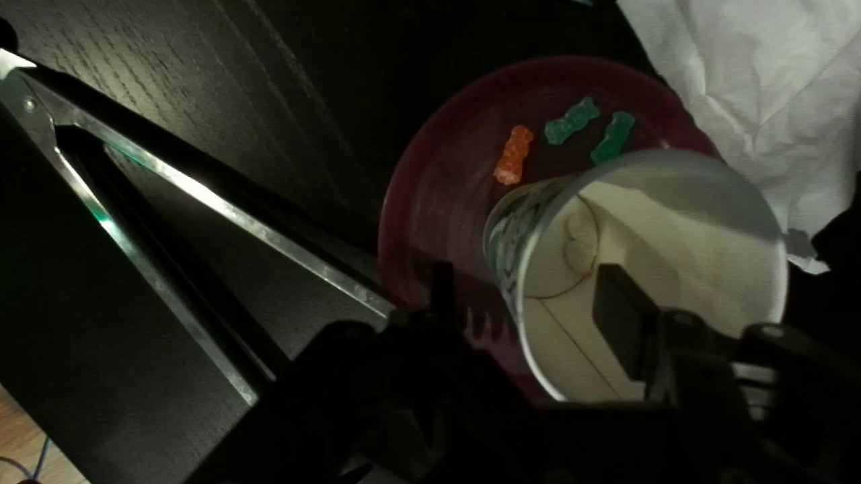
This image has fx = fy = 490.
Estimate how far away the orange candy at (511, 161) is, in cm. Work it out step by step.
Real size: about 3.1 cm
Opposite edges: (504, 184), (522, 126)
Size in the image = sqrt((522 - 504)^2 + (184 - 126)^2) = 61 px
Depth = focal length * real size / size in the image = 490 * 3.1 / 61 = 24.9 cm
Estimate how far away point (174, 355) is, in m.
0.25
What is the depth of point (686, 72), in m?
0.24
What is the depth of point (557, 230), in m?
0.26
